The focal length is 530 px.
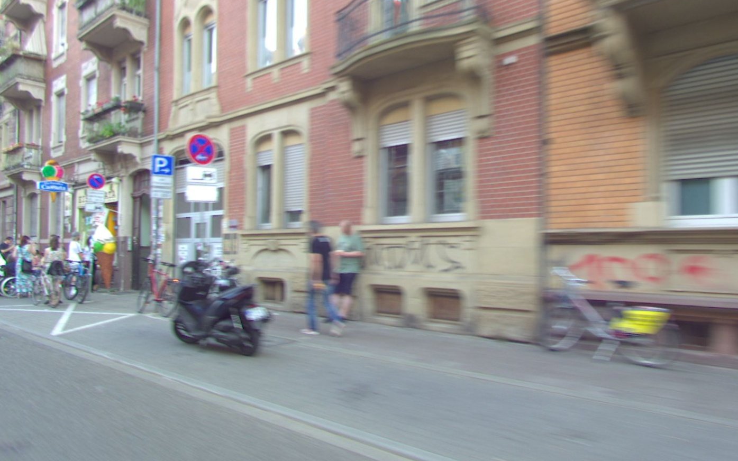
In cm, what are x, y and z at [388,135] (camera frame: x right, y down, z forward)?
(37, -167, 953)

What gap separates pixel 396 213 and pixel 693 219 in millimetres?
5000

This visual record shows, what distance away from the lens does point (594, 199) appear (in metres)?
6.71

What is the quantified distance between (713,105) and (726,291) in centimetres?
213

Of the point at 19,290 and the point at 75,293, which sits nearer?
the point at 75,293

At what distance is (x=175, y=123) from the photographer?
15.0 metres

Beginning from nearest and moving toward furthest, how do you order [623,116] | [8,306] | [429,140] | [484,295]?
[623,116] → [484,295] → [429,140] → [8,306]

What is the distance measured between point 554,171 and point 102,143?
47.2 ft

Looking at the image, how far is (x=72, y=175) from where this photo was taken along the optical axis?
2045cm

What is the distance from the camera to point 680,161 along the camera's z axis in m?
6.19

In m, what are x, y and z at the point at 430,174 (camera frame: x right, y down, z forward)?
(1.05, -0.91, 8.82)

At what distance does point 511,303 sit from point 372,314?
113 inches

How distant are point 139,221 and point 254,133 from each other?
695 centimetres

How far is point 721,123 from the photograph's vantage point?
19.3ft

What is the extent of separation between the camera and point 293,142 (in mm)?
11628

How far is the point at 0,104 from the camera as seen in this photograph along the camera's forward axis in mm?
26765

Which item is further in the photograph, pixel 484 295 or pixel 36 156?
pixel 36 156

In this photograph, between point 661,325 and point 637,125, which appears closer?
point 661,325

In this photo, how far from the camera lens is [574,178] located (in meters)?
6.92

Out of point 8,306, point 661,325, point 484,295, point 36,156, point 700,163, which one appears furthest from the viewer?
point 36,156

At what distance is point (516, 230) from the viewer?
7448mm

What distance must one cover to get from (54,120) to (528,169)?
2127 cm

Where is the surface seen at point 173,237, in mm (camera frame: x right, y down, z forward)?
(-5486, 191, 15359)
